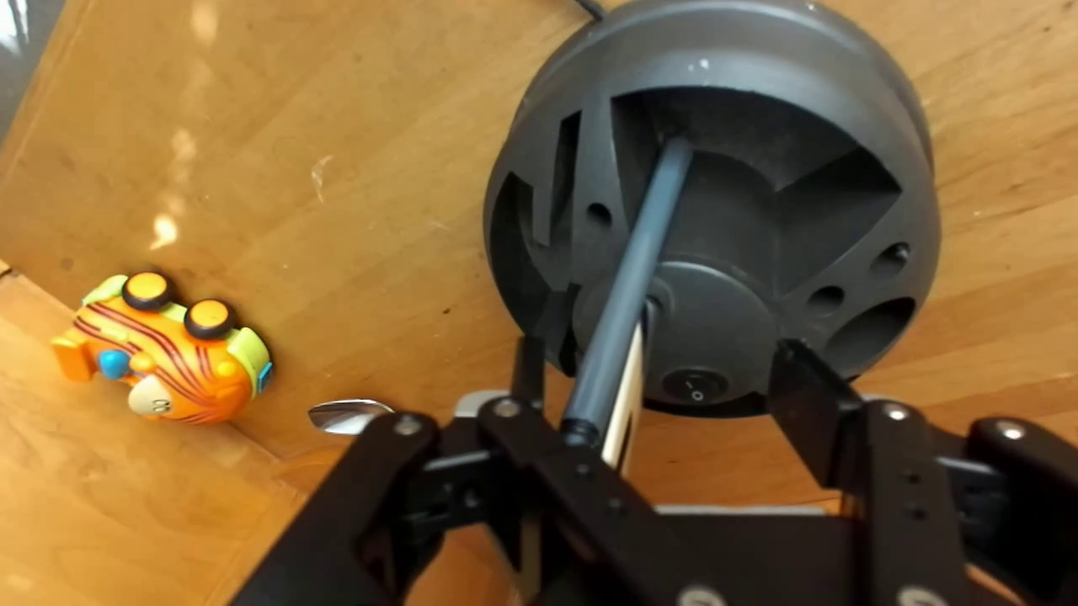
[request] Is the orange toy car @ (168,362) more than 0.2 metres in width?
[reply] no
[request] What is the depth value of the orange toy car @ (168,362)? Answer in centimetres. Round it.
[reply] About 39 centimetres from the camera.
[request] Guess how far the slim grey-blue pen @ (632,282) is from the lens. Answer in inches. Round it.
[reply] Approximately 7 inches.
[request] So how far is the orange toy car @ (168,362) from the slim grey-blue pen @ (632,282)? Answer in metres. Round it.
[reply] About 0.35 metres apart.
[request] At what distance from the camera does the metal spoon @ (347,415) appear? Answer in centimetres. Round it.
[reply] Its depth is about 45 centimetres.
